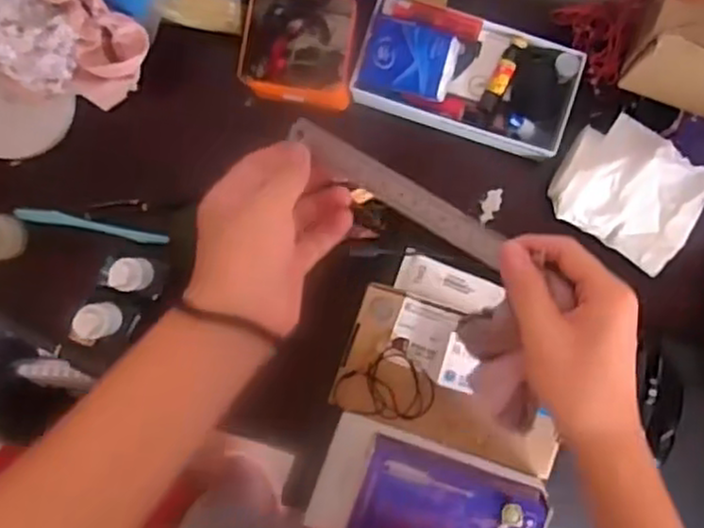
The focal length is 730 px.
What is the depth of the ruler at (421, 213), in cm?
45.6
